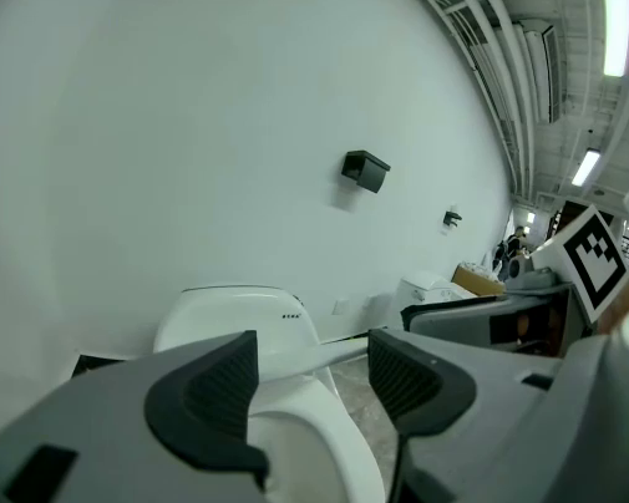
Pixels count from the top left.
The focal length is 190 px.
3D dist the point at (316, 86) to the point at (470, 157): 164.1 centimetres
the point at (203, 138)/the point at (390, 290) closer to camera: the point at (203, 138)
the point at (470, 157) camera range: 131.4 centimetres
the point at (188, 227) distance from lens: 53.3 centimetres
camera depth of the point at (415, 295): 88.6 centimetres
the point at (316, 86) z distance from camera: 55.2 centimetres
